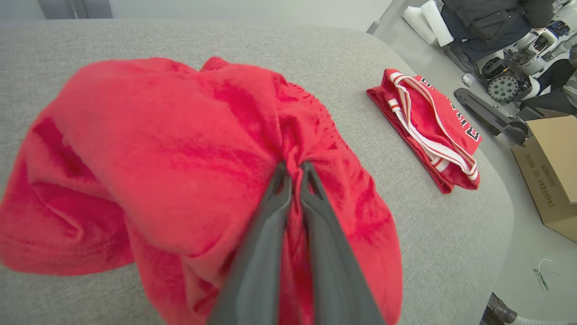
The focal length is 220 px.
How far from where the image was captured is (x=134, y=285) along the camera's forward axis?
0.388 ft

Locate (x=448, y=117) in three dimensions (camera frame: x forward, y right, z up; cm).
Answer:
(33.8, 24.7, 5.7)

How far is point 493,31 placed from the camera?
5.906ft

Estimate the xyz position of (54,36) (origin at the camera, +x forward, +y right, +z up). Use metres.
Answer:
(0.185, -0.215, 0.107)

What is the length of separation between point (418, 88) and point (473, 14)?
233.6 cm

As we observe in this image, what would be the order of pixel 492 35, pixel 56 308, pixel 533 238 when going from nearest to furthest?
pixel 56 308, pixel 533 238, pixel 492 35

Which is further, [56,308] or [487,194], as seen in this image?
[487,194]

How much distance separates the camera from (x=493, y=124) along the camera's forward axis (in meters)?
1.633

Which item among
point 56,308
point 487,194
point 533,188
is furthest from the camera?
point 533,188

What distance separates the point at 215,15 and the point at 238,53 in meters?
0.406

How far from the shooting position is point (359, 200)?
0.114 meters

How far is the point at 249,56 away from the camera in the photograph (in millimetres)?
267

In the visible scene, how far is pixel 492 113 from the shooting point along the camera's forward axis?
1642mm

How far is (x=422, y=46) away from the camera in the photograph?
200.0 cm

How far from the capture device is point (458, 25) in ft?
6.480

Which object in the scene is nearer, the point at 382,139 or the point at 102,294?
the point at 102,294

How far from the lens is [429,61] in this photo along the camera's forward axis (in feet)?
6.238

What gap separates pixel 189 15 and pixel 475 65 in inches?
109.37

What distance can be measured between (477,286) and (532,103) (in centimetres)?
300.0

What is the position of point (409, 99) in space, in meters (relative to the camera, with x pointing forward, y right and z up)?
(0.282, 0.153, 0.071)

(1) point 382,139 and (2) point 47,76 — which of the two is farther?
(1) point 382,139

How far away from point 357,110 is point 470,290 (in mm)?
244

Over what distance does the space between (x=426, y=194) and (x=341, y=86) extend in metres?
0.177
